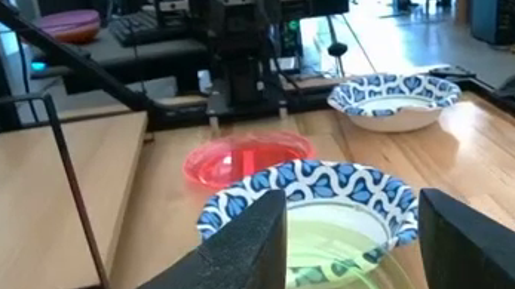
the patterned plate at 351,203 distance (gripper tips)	34.9cm.
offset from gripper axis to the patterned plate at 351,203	Right by 2.5cm and down by 17.3cm.
